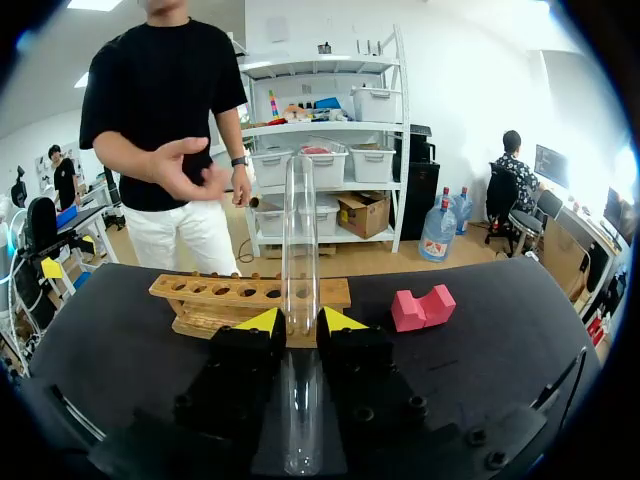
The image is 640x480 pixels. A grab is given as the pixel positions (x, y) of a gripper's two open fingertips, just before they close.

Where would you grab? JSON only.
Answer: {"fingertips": [[420, 292], [432, 335]]}

